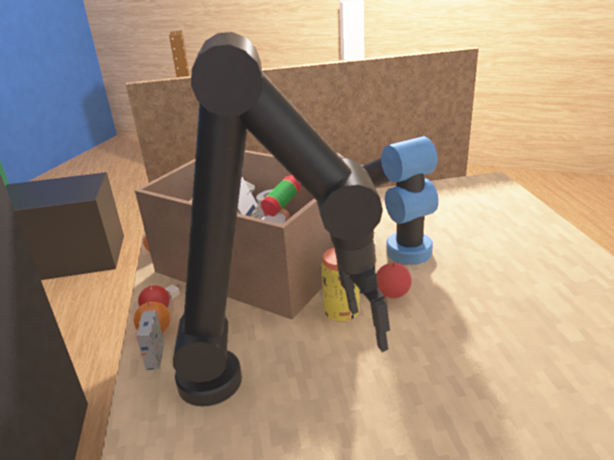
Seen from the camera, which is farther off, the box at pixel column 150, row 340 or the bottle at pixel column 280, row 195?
bottle
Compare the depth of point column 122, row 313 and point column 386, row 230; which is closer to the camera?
point column 386, row 230
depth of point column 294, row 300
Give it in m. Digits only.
1.075
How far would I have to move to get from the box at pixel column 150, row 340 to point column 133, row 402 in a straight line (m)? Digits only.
0.109
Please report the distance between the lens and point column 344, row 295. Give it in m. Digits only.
1.032
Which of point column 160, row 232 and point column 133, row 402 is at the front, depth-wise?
point column 133, row 402
